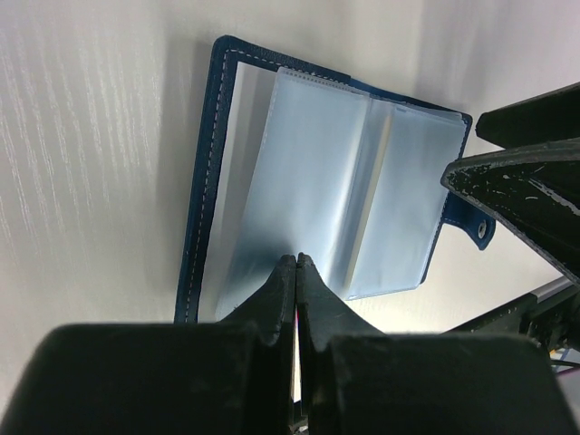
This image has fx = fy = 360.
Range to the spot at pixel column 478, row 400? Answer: Roughly 0.029 m.
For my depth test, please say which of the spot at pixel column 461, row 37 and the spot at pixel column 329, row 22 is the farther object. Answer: The spot at pixel column 461, row 37 is more distant.
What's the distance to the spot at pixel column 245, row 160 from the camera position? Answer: Maybe 0.133 m.
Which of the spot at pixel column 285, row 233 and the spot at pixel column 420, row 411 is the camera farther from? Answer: The spot at pixel column 285, row 233 is farther.
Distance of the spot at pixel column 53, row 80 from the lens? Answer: 0.099 m.
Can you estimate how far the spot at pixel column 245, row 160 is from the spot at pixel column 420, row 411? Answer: I get 0.114 m.
